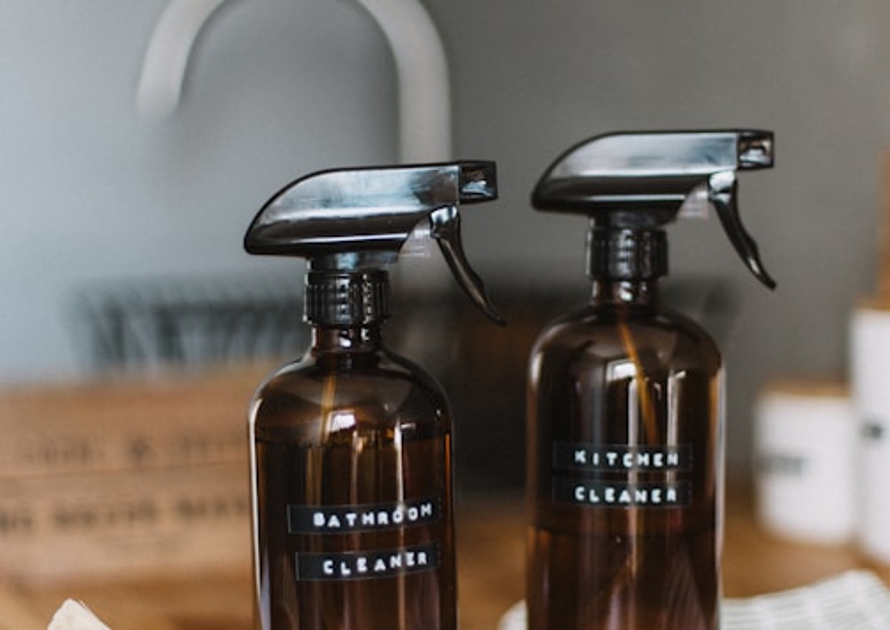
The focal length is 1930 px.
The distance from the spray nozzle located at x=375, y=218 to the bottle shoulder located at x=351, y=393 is 0.067 metres.
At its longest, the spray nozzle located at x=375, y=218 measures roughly 0.092 metres.
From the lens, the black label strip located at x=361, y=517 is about 0.725 metres away.
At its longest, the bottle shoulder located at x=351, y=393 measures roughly 0.071 metres.
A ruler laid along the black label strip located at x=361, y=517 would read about 0.058 metres.
